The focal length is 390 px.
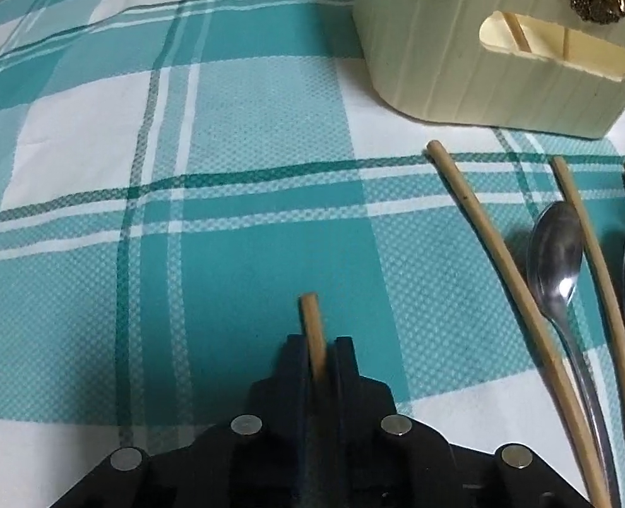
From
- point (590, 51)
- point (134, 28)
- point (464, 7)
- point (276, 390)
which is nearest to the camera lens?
point (276, 390)

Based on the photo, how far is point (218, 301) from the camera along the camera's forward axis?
13.0cm

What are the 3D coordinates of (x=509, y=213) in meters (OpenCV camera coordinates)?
(0.084, -0.017, 0.151)

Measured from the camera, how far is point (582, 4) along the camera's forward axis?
101mm

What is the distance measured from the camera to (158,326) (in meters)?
0.12

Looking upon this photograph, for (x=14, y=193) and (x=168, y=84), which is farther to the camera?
(x=168, y=84)

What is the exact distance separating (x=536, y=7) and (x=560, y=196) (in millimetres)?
89

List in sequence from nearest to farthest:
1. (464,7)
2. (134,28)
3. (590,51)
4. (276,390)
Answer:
(276,390) < (464,7) < (590,51) < (134,28)

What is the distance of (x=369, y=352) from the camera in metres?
0.12

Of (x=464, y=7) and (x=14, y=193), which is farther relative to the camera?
(x=14, y=193)

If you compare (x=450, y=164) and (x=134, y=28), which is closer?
(x=450, y=164)

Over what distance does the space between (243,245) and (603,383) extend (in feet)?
0.51

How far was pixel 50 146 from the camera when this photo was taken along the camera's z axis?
16.0 cm

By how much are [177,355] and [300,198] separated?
0.07 meters

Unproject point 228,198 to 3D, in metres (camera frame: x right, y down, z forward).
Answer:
(-0.033, -0.022, 0.149)

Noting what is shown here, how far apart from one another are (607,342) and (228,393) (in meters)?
0.15

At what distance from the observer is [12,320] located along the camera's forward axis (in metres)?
0.12

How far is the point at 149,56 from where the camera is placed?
0.19 m

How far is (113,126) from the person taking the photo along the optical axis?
0.17m

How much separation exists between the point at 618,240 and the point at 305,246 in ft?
0.50

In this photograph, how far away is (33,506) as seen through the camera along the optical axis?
9.0 cm

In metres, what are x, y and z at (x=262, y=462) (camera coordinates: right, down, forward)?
(-0.010, 0.043, 0.072)
